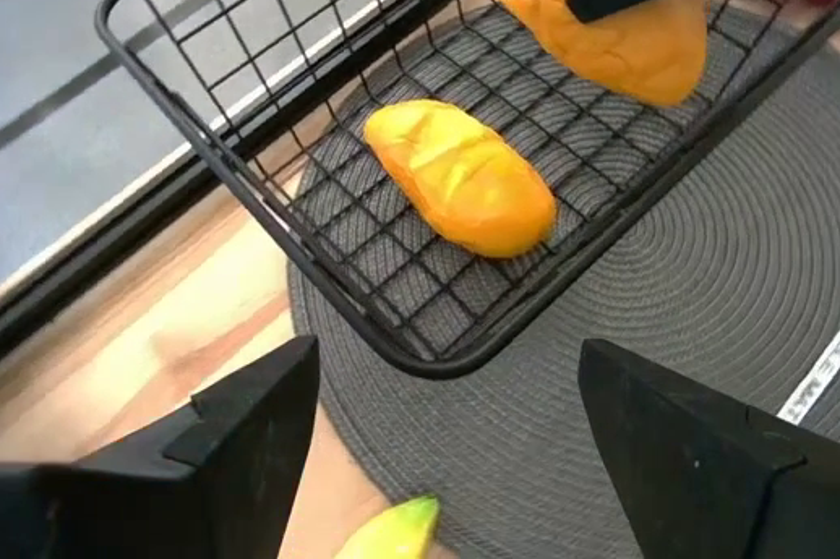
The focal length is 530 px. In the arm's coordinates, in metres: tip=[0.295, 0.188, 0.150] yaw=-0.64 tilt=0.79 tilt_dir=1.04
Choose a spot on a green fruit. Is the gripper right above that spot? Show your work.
Green fruit: pixel (402, 527)
Where the gripper would land: (468, 449)
Error right in the picture ~ -0.030 m
Error up in the picture ~ -0.033 m
Picture right, in the arm's axes = (cos(yaw), sin(yaw)) = (cos(-0.64), sin(-0.64)) = (0.802, -0.597)
Picture up, in the arm's axes = (-sin(yaw), cos(yaw)) = (0.597, 0.802)
Move = error right * picture right + error up * picture up = -0.030 * (0.802, -0.597) + (-0.033) * (0.597, 0.802) = (-0.044, -0.009) m
Goal = tip + move = (0.295, 0.188) + (-0.044, -0.009) = (0.251, 0.179) m
Length of the move = sqrt((-0.044)**2 + (-0.009)**2) = 0.045 m
Lined up (within 0.02 m)? 0.045 >= 0.02, so no
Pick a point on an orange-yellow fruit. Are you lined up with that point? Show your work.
Orange-yellow fruit: pixel (475, 188)
Where the gripper would land: (468, 449)
Error right in the picture ~ 0.008 m
Error up in the picture ~ 0.113 m
Picture right, in the arm's axes = (cos(yaw), sin(yaw)) = (cos(-0.64), sin(-0.64)) = (0.802, -0.597)
Picture up, in the arm's axes = (-sin(yaw), cos(yaw)) = (0.597, 0.802)
Move = error right * picture right + error up * picture up = 0.008 * (0.802, -0.597) + 0.113 * (0.597, 0.802) = (0.074, 0.086) m
Goal = tip + move = (0.295, 0.188) + (0.074, 0.086) = (0.369, 0.274) m
Length of the move = sqrt(0.074**2 + 0.086**2) = 0.113 m
Lined up (within 0.02 m)? 0.113 >= 0.02, so no
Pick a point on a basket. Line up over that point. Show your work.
Basket: pixel (373, 41)
Where the gripper would land: (468, 449)
Error right in the picture ~ -0.052 m
Error up in the picture ~ 0.256 m
Picture right, in the arm's axes = (cos(yaw), sin(yaw)) = (cos(-0.64), sin(-0.64)) = (0.802, -0.597)
Picture up, in the arm's axes = (-sin(yaw), cos(yaw)) = (0.597, 0.802)
Move = error right * picture right + error up * picture up = -0.052 * (0.802, -0.597) + 0.256 * (0.597, 0.802) = (0.111, 0.236) m
Goal = tip + move = (0.295, 0.188) + (0.111, 0.236) = (0.406, 0.424) m
Length of the move = sqrt(0.111**2 + 0.236**2) = 0.261 m
Lined up already (within 0.02 m)? 0.261 >= 0.02, so no
